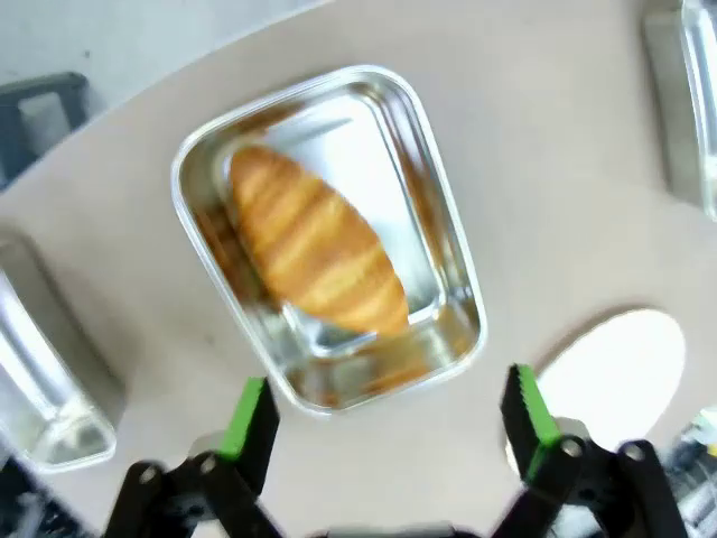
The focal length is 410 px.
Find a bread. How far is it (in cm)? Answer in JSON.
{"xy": [315, 240], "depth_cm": 21.3}
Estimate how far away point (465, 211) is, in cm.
26.3
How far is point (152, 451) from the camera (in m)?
0.314
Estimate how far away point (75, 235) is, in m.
0.233
